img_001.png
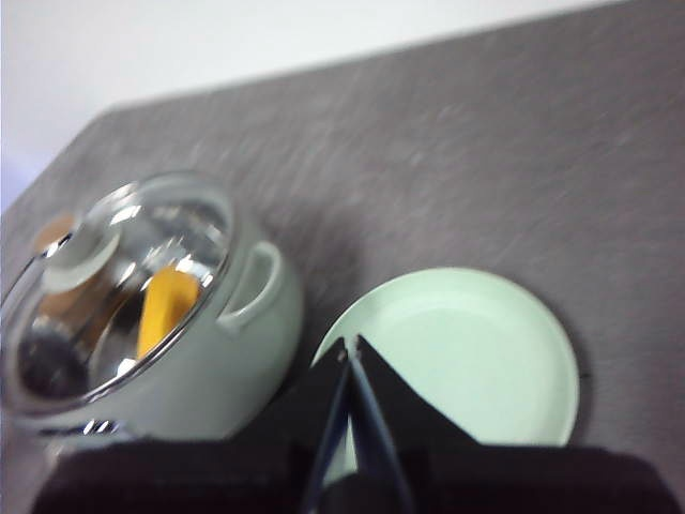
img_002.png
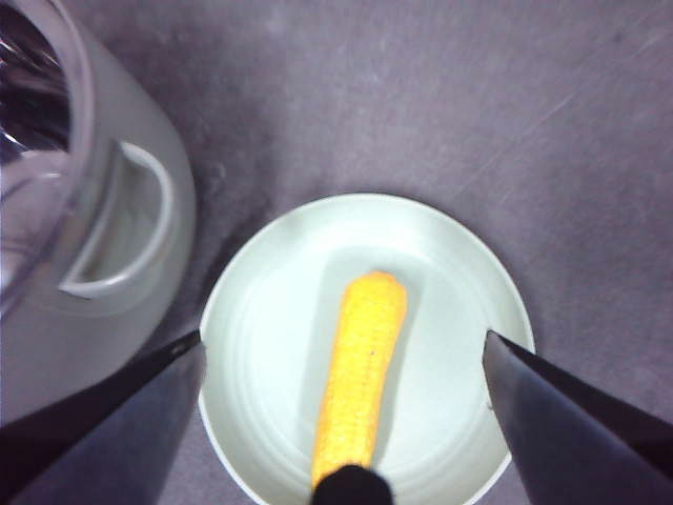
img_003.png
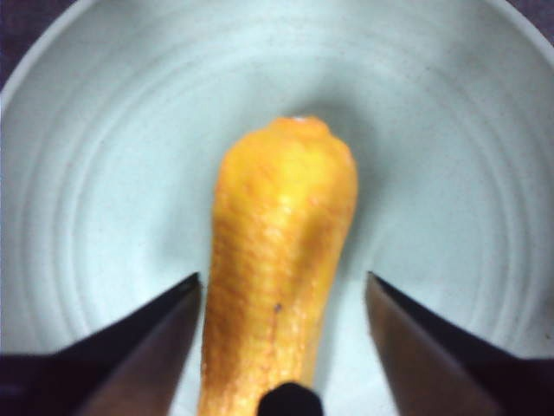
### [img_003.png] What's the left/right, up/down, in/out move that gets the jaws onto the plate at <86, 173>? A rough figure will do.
Left by 0.07m, up by 0.03m, forward by 0.02m.

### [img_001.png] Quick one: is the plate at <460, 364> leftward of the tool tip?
No.

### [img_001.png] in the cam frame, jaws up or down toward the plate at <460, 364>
Down.

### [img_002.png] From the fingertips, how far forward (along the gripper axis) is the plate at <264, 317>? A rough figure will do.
About 0.16m.

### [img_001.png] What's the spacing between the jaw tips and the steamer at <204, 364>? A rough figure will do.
About 0.24m.

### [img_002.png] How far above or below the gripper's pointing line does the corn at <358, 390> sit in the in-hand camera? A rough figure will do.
Down by 0.09m.

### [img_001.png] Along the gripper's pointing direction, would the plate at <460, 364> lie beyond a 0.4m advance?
No.

